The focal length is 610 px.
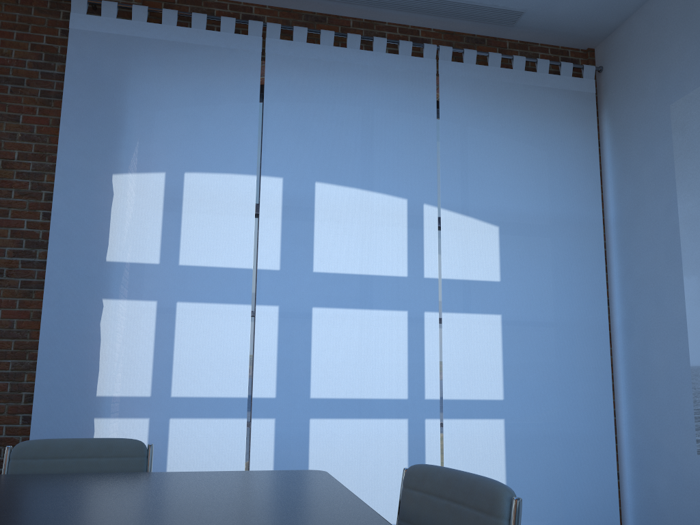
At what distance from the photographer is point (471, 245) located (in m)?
4.52

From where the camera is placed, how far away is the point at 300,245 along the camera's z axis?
14.0 ft

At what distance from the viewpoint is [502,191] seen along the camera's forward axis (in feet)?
15.3

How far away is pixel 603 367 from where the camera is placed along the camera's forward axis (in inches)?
181

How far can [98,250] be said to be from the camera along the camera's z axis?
397cm

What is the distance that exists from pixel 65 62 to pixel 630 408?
473cm

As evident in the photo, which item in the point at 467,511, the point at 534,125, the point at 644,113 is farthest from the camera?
the point at 534,125

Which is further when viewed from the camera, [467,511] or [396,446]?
[396,446]

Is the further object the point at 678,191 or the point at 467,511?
the point at 678,191

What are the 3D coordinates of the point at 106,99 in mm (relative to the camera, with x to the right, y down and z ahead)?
(-1660, -1279, 4137)

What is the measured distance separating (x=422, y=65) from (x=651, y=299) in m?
2.43

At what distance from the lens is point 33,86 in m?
4.12

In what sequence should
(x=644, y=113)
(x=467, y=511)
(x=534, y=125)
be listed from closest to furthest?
(x=467, y=511) < (x=644, y=113) < (x=534, y=125)

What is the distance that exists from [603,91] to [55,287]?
4.42 meters

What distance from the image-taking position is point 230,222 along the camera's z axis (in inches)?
164

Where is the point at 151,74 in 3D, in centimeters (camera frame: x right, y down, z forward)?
(-139, -148, 423)

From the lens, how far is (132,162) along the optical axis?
13.5 ft

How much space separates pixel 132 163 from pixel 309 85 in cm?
139

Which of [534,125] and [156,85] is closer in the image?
[156,85]

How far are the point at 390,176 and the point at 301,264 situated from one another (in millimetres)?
954

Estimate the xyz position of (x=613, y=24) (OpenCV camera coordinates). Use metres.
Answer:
(2.08, -2.07, 4.79)

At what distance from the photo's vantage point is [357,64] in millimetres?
4569

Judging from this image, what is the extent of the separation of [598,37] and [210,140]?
327 cm
